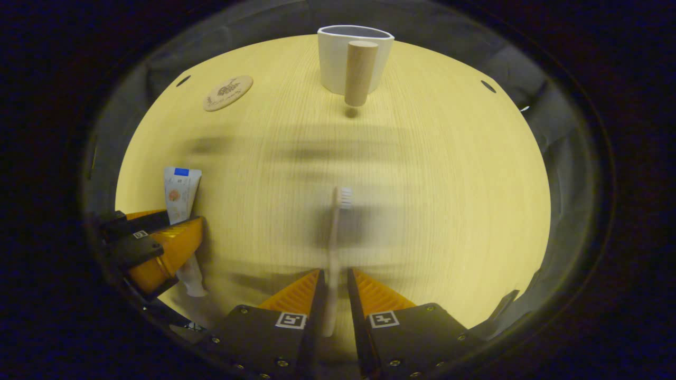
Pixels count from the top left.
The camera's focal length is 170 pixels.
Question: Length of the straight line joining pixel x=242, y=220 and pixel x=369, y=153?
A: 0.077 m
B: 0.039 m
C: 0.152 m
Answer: C

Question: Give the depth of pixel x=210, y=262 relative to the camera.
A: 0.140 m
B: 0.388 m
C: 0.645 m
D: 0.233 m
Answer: A

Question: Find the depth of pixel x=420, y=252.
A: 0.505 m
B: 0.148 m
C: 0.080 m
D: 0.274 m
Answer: B

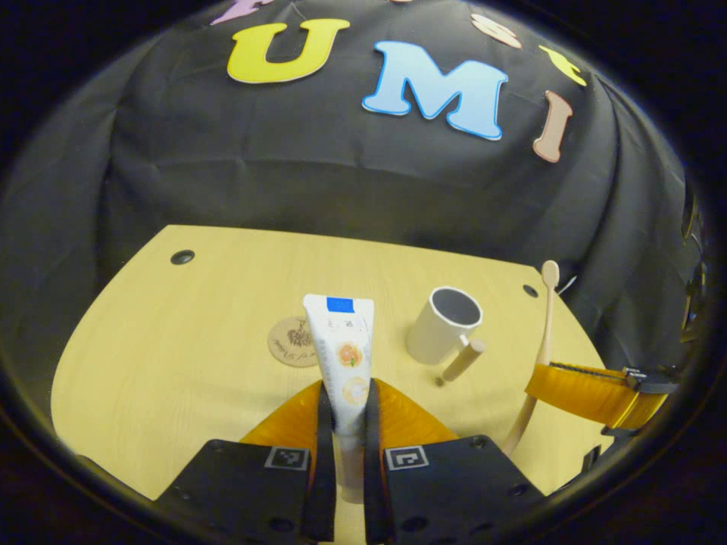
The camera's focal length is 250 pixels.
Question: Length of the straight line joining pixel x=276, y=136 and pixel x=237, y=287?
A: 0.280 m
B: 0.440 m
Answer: B

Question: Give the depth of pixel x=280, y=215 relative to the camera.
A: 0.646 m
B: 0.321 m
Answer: A

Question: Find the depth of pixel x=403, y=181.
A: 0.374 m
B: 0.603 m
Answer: B

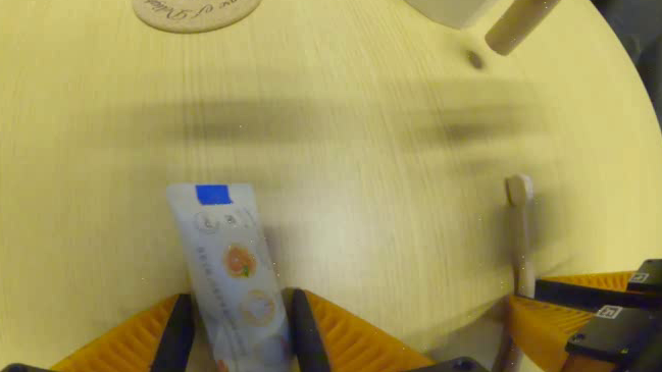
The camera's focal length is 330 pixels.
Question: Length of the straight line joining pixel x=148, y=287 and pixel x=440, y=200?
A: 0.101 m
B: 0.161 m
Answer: B

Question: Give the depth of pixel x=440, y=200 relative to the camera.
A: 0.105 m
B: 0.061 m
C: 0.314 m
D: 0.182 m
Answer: D

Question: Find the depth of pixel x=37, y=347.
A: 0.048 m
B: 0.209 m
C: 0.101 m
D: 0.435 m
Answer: C

